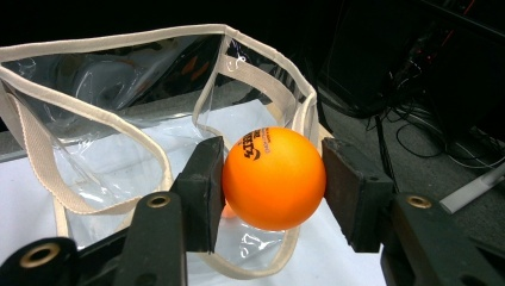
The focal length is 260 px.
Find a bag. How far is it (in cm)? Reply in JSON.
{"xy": [114, 100], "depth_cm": 28.6}
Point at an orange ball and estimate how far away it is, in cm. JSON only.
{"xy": [274, 173], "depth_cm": 8.7}
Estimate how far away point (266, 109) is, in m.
0.51
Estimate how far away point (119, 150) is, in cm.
39.3
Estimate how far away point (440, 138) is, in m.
1.50
